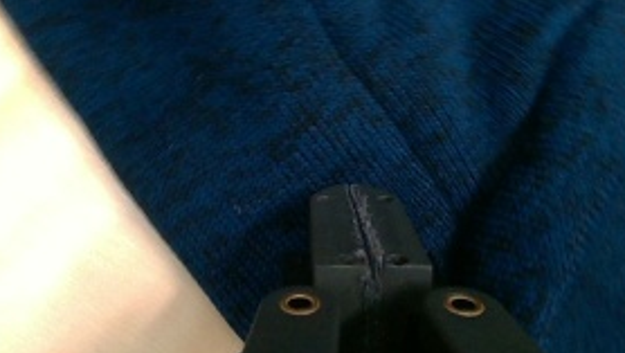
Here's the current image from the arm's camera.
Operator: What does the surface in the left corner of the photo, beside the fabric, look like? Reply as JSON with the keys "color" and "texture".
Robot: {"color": "pale beige", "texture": "smooth"}
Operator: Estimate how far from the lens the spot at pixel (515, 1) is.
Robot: Depth: 145 mm.
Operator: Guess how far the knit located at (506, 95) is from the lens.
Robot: About 123 mm.
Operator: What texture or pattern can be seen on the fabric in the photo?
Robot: Fine ribbed knit with dark mottled flecks
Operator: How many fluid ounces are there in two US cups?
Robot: 16 fluid ounces
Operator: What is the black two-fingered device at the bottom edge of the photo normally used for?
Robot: Gripping and picking up objects
